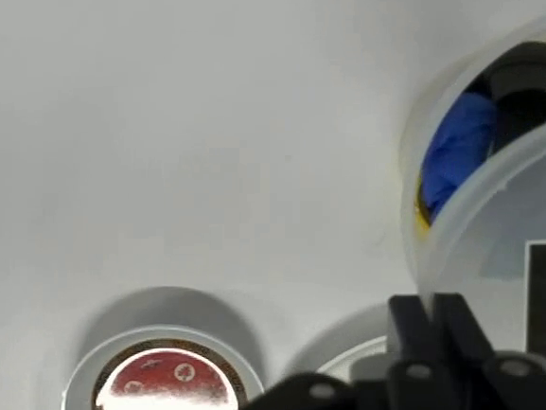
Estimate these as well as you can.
(1) Estimate the distance from the camera to the tabletop near <26, 142>.
1. 0.461m 2. 0.274m 3. 0.097m 4. 0.163m
Solution: 2.
(2) What's the z-distance of the spot at pixel <471, 337> from the camera?
1. 0.281m 2. 0.140m
Solution: 2.
(3) Which is farther away in this picture, the spot at pixel <1, 264> or the spot at pixel <489, 189>?
1. the spot at pixel <489, 189> 2. the spot at pixel <1, 264>
Solution: 2.
(4) Find the depth of the spot at pixel <102, 362>.
1. 0.173m 2. 0.103m 3. 0.493m 4. 0.292m
Solution: 4.
(5) I'd like the distance from the camera to the spot at pixel <377, 178>.
1. 0.134m 2. 0.283m
Solution: 2.
(6) From this vantage point, how far off is the spot at pixel <377, 95>?
1. 0.274m 2. 0.511m
Solution: 1.
(7) Looking at this photo, what's the depth of the spot at pixel <72, 377>?
1. 0.288m 2. 0.512m
Solution: 1.
(8) Estimate the real-world distance between the tabletop near <26, 142> and the spot at pixel <102, 362>.
1. 0.207m 2. 0.095m 3. 0.140m 4. 0.306m
Solution: 2.
